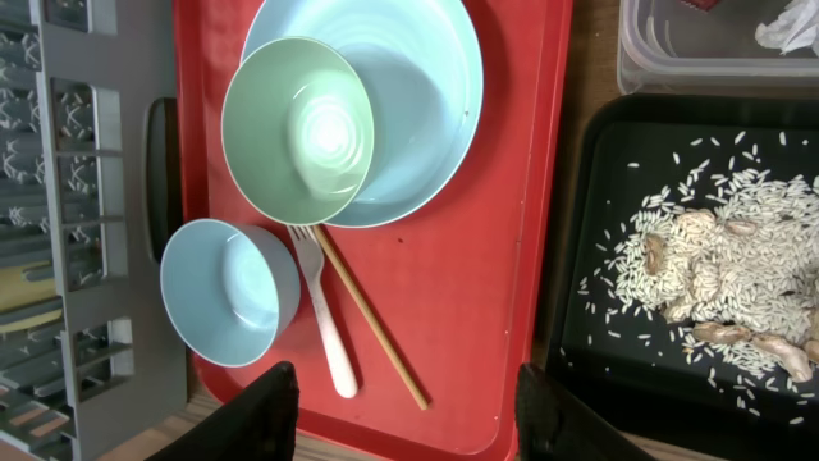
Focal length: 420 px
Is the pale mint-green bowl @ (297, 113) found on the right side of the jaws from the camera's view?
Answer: nope
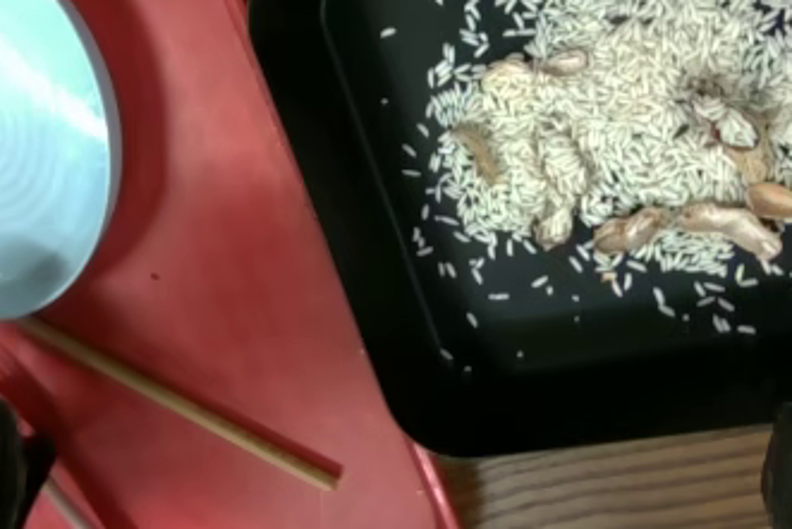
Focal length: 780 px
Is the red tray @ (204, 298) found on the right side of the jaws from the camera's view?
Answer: nope
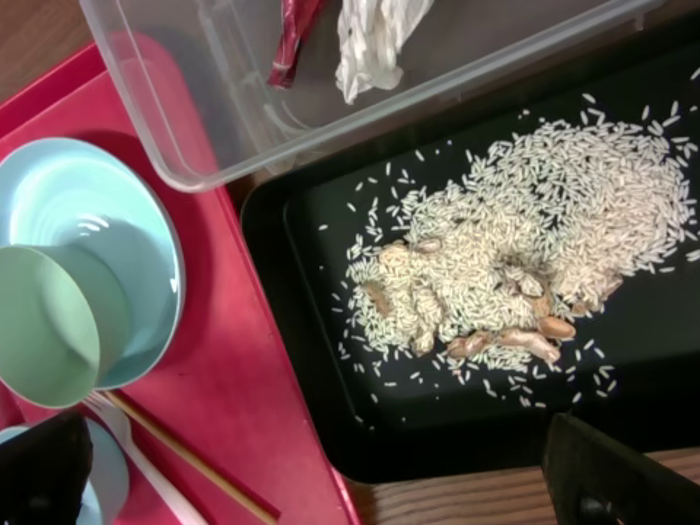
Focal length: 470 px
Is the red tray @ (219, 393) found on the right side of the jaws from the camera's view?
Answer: nope
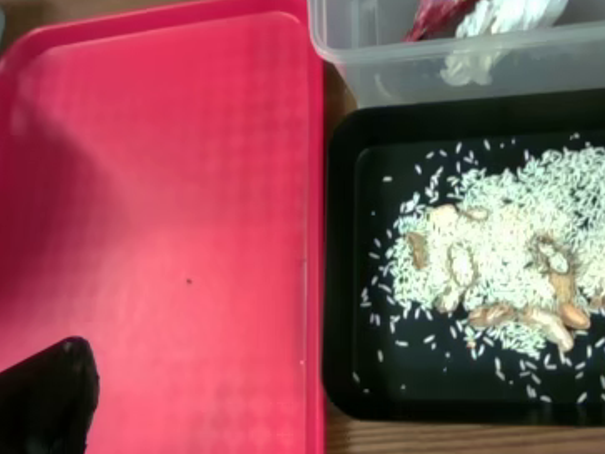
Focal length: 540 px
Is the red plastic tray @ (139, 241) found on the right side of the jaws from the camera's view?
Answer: nope
